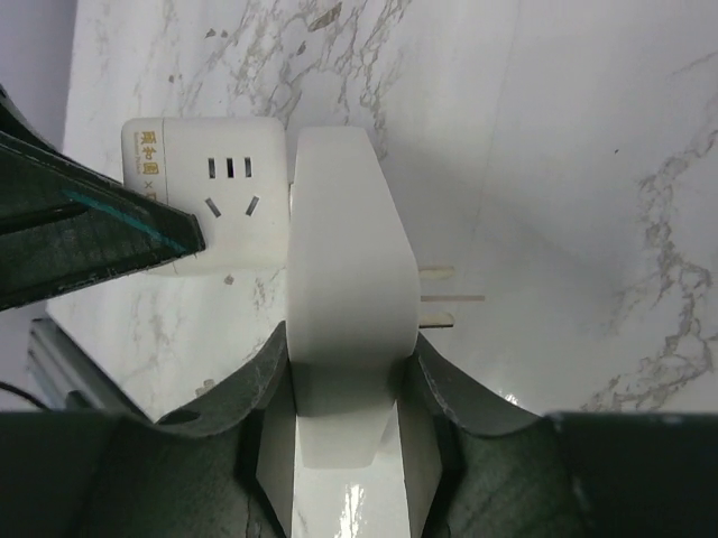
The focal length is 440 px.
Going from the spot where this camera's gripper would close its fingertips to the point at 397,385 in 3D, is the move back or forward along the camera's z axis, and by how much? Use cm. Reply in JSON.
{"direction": "back", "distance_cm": 2.6}

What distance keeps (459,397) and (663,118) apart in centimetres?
11.6

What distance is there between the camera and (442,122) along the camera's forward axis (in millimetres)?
187

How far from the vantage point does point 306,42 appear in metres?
0.247

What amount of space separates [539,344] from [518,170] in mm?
65

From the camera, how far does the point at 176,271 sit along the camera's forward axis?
164 mm

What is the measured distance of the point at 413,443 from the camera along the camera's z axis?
4.19 inches

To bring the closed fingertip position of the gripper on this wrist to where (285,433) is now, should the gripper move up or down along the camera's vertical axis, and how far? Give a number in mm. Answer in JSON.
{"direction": "down", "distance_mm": 18}

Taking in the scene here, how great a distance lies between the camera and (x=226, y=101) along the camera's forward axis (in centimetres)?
30.2

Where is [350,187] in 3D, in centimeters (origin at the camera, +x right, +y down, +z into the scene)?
(-0.2, -2.6, 14.1)

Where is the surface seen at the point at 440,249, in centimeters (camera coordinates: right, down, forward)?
(3.5, -0.9, 18.6)

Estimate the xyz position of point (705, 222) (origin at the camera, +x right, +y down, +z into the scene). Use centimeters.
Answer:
(10.2, -1.4, 12.7)

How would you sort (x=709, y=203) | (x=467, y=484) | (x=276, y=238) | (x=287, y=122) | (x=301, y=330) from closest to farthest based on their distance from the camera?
(x=467, y=484)
(x=301, y=330)
(x=709, y=203)
(x=276, y=238)
(x=287, y=122)

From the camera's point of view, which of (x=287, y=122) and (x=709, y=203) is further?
(x=287, y=122)

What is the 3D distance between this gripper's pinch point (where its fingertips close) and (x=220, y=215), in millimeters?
63

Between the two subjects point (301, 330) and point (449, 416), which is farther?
point (301, 330)

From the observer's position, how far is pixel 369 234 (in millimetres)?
118

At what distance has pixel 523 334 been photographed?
16.1 centimetres

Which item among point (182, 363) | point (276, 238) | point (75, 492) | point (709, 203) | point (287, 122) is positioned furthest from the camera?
point (182, 363)

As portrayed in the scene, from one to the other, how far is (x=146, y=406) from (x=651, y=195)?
384mm

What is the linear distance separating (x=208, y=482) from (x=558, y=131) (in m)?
0.156

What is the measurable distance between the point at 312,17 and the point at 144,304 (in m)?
0.270

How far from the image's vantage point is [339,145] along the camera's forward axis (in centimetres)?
17.3

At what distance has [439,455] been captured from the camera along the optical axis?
69 mm

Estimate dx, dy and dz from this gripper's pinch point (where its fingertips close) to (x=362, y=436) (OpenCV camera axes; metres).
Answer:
(0.004, 0.036, 0.001)

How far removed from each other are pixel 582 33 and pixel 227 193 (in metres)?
0.138
